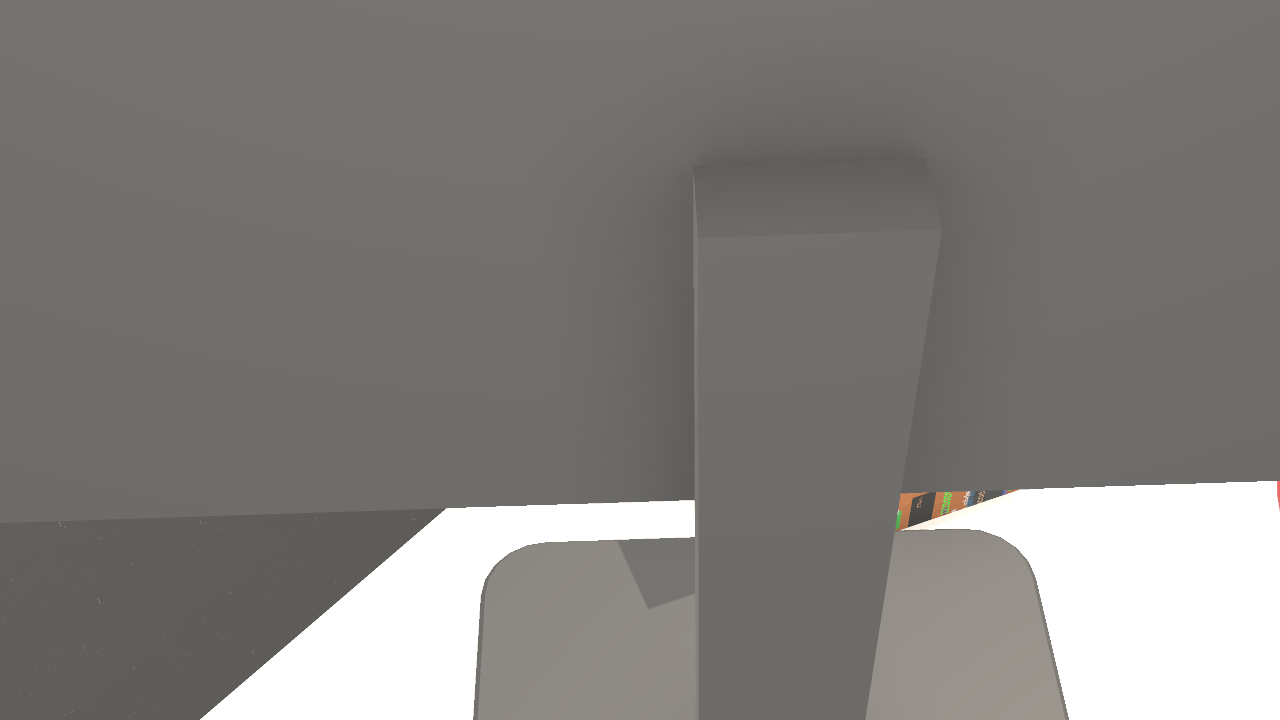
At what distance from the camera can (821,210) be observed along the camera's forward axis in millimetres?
350

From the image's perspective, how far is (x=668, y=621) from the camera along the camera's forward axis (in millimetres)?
593

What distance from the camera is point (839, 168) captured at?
14.15 inches

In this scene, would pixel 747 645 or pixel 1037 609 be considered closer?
pixel 747 645

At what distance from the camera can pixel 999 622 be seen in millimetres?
589

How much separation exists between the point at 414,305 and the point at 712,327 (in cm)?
8.2

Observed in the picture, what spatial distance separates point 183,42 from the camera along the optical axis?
1.099 ft

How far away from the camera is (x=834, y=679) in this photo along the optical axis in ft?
1.59

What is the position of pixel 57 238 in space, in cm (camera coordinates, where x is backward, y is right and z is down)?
(-37.7, -14.4, -3.0)

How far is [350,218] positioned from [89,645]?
0.58m

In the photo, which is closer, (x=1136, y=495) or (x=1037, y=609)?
(x=1037, y=609)

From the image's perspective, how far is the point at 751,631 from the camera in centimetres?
46.4

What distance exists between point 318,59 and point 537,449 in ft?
0.47

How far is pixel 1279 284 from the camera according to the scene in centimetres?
39.6

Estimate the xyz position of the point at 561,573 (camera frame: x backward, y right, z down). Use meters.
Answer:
(-0.610, -0.031, 0.085)

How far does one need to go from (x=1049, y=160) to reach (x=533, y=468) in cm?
17.2

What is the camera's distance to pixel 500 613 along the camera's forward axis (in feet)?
1.96

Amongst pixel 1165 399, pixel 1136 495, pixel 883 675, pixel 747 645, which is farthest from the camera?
pixel 1136 495

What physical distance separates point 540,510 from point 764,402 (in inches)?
10.75

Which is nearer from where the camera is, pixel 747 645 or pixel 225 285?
pixel 225 285

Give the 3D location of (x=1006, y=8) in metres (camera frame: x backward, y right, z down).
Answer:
(-0.333, 0.080, -0.076)

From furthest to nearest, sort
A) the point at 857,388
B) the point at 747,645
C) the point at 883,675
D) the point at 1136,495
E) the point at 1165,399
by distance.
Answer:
1. the point at 1136,495
2. the point at 883,675
3. the point at 747,645
4. the point at 1165,399
5. the point at 857,388

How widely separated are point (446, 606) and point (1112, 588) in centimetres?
26.6
